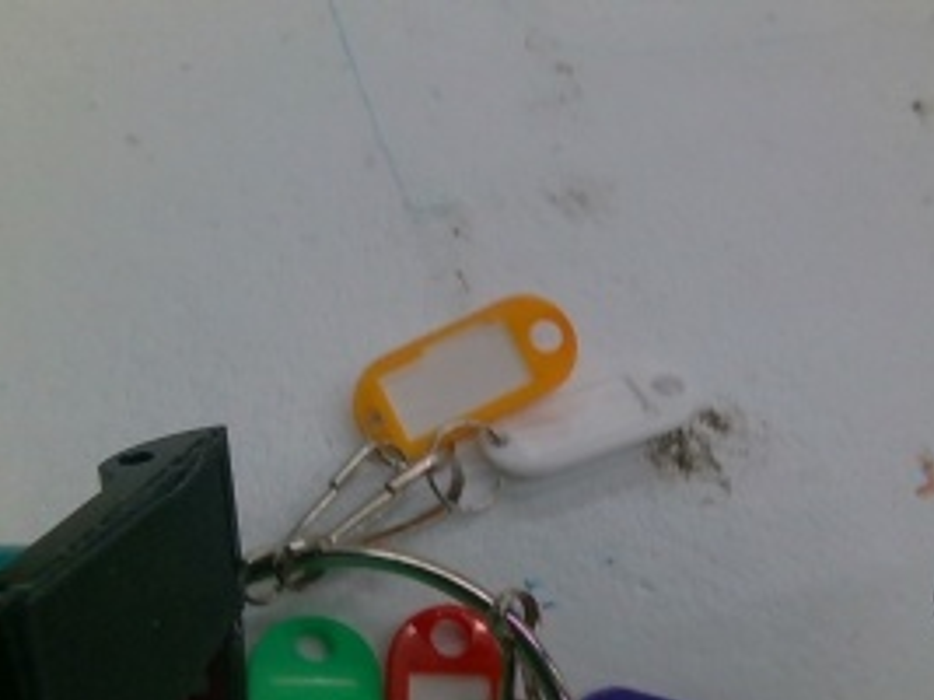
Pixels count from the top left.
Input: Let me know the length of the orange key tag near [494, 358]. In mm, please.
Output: Measured along its longest side, the orange key tag near [494, 358] is about 49 mm.
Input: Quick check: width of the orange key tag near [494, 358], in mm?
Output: The orange key tag near [494, 358] measures 22 mm across.
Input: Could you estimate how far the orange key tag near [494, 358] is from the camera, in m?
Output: Measured from the camera, the orange key tag near [494, 358] is 0.156 m away.
